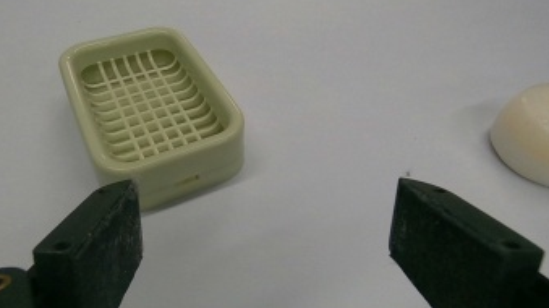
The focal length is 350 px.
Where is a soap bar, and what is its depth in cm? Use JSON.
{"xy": [540, 135], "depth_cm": 20.2}
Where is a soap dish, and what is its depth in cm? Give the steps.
Position in the image: (151, 114)
Opposite edges: (84, 138), (223, 89)
Size in the image = sqrt((223 - 84)^2 + (138 - 89)^2) = 147 px
Actual size ≈ 8.2 cm
Distance = focal length * actual size / size in the image = 350 * 8.2 / 147 = 19.5 cm
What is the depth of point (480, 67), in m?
0.289
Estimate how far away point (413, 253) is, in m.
0.090
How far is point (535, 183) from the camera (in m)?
0.215
